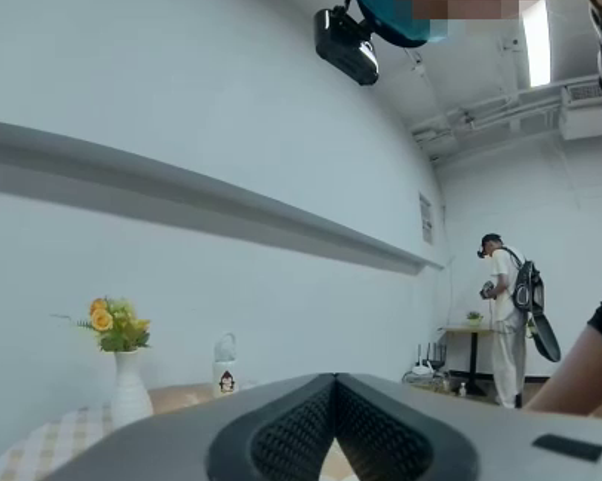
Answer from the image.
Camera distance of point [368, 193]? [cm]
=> 146.0 cm.
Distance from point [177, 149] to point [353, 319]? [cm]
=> 129.7 cm.
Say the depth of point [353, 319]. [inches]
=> 53.6 in.
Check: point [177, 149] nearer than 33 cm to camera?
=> No.
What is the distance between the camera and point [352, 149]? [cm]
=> 141.9 cm.
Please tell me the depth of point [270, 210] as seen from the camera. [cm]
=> 103.0 cm.
